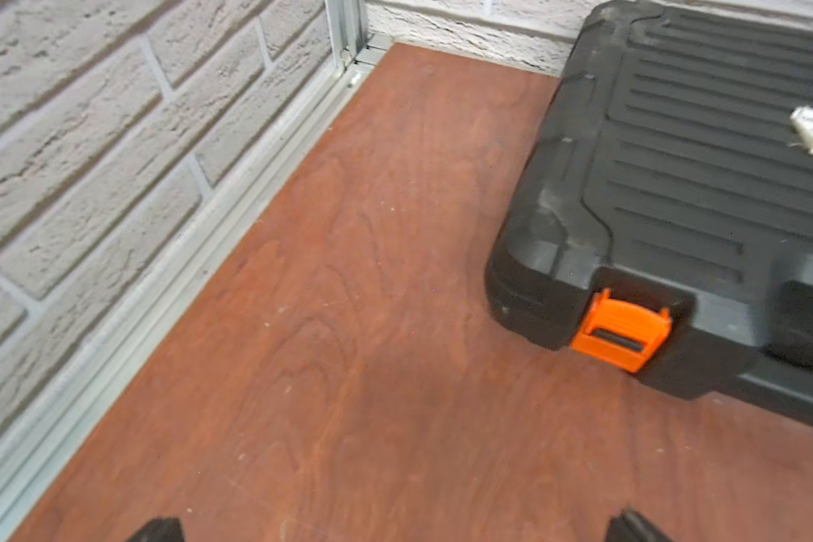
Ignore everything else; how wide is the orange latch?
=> 3.7 cm
